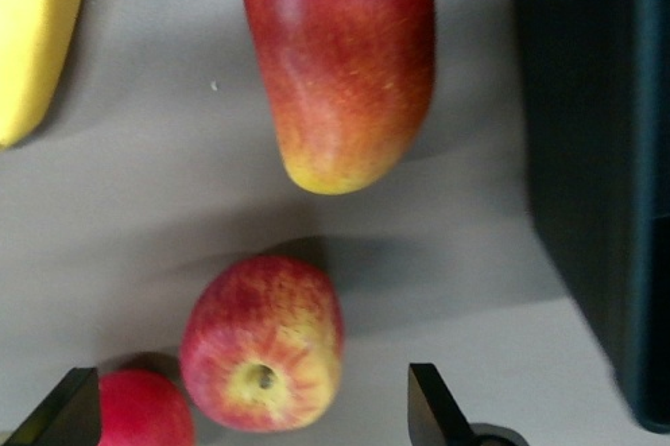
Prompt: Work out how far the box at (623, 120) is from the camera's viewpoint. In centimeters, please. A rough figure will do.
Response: ~13cm.

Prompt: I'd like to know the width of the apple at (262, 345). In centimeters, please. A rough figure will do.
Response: ~7cm.

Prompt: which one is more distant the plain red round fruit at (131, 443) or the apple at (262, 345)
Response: The plain red round fruit.

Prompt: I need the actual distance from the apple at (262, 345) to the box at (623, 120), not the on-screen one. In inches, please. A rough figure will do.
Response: ~6in.

